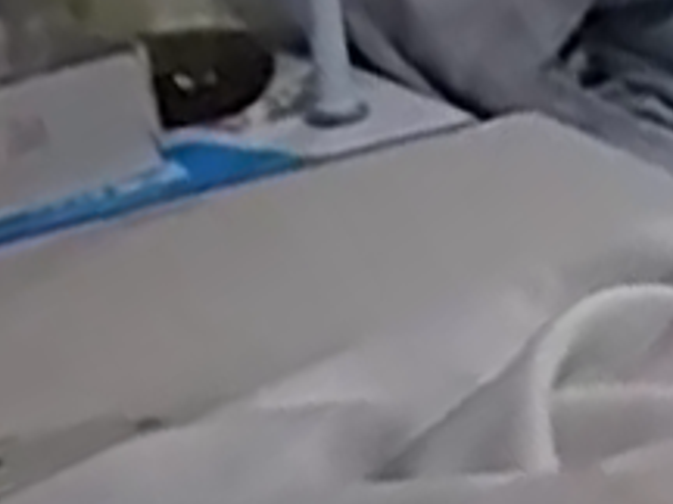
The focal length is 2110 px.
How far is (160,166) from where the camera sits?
2.954ft

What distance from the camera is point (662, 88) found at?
1061 mm

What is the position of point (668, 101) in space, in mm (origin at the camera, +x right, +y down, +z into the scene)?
(165, -76, 1042)

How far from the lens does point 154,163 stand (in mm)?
898

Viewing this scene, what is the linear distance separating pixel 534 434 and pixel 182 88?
1.600 ft

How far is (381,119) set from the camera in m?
0.967

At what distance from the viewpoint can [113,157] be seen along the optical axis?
2.902ft

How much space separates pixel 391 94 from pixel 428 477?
0.507 meters

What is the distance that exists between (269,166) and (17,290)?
0.144 m

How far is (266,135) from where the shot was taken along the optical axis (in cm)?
95.5

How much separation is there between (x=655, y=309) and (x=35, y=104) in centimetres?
38.5

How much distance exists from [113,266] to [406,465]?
344mm

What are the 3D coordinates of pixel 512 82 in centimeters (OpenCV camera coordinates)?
(8.5, -8.3, 102.5)

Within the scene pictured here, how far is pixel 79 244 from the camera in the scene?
0.846 metres

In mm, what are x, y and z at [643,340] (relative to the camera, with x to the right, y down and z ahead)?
(79, 23, 539)

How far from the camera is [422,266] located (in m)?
0.728

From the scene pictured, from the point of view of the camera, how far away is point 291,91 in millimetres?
982
